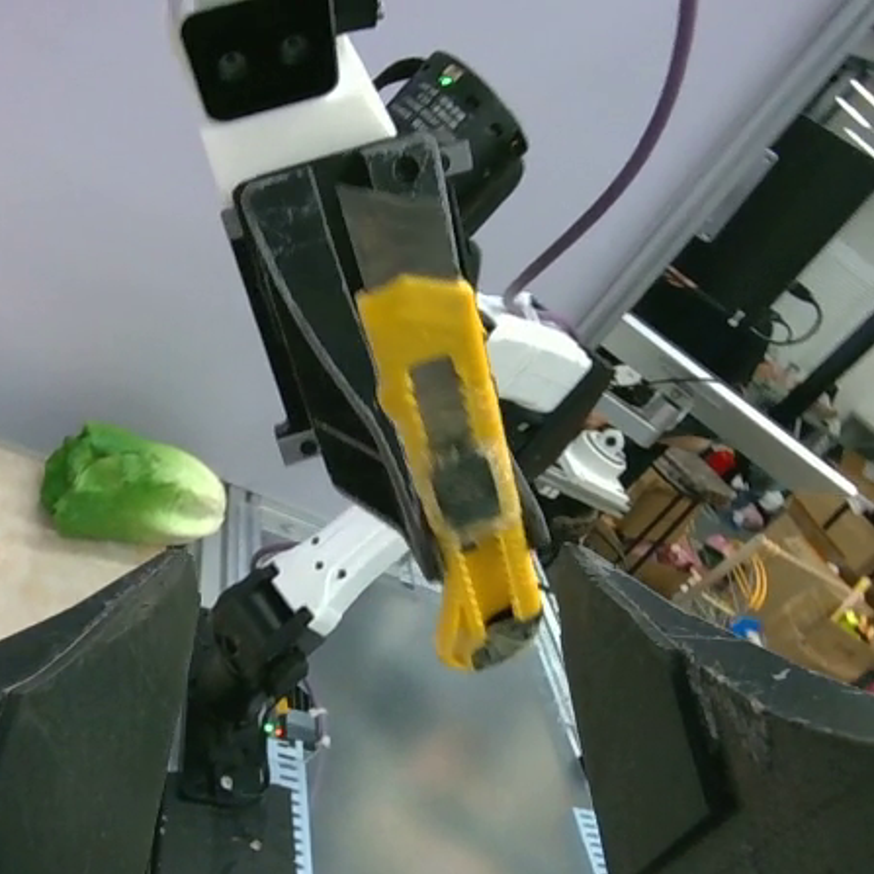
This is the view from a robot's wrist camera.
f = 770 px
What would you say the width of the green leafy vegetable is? ~10.4 cm.
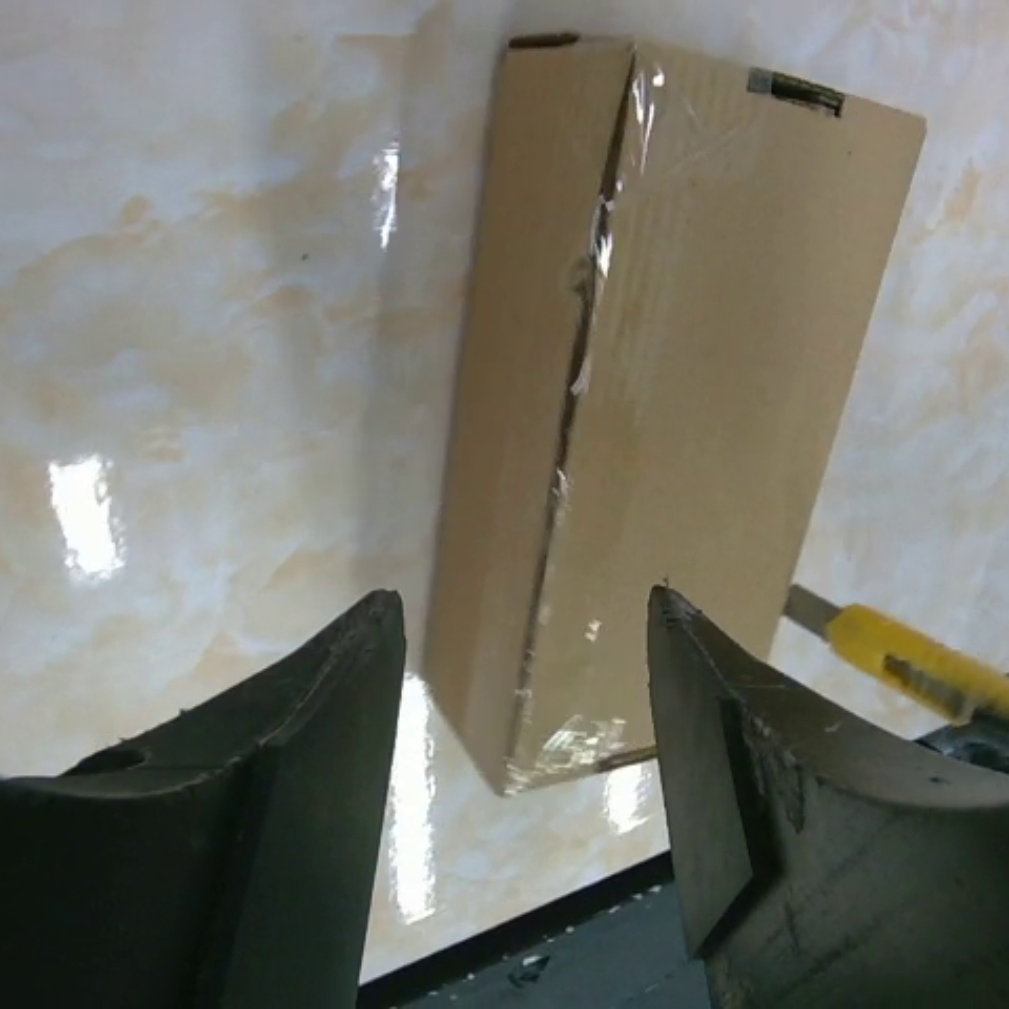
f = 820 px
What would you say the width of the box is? ~10.0 cm.
